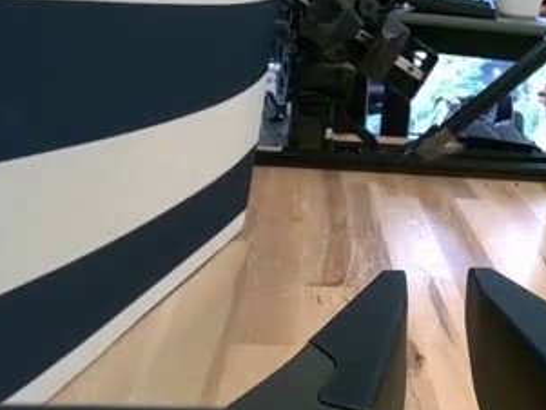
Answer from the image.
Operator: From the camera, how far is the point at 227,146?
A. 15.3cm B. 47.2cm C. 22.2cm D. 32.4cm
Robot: B.
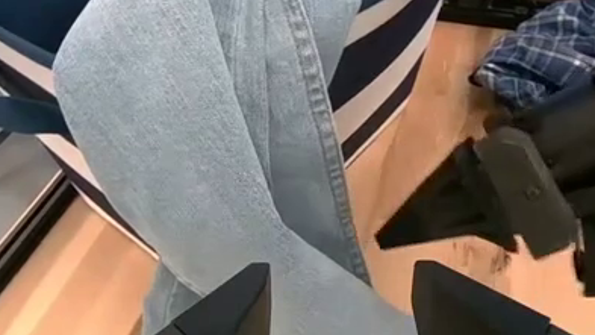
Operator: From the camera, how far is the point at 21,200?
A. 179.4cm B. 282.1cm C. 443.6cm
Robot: A.
